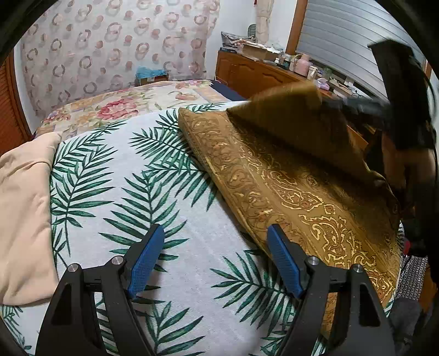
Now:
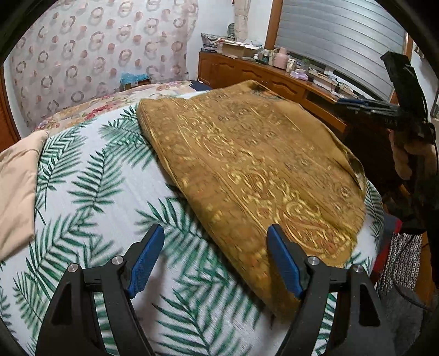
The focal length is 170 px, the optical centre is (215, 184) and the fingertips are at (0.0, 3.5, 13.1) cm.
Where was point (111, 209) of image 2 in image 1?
[175, 268]
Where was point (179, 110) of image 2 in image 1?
[230, 129]
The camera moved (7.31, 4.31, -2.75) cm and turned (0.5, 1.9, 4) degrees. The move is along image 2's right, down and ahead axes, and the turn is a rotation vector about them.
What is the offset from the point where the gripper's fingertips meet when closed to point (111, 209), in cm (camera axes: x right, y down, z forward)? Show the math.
Same point in image 1: (175, 268)
Lens distortion: too large to triangulate
Estimated depth ≈ 14.5 cm
Right of the camera ≈ -10.3 cm
Down from the camera ≈ 2.5 cm
Offset = (right, down, depth) − fingertips = (-10.3, 2.5, 14.5) − (0.0, 3.5, 13.1) = (-10.3, -1.0, 1.4) cm
Is that point where the fingertips would close? no
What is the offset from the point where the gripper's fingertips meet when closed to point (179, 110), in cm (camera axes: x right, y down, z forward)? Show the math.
Same point in image 1: (230, 129)
Lens distortion: too large to triangulate
Estimated depth ≈ 23.9 cm
Right of the camera ≈ -5.5 cm
Down from the camera ≈ -11.4 cm
Offset = (right, down, depth) − fingertips = (-5.5, -11.4, 23.9) − (0.0, 3.5, 13.1) = (-5.5, -14.9, 10.8) cm
Is that point where the fingertips would close? no
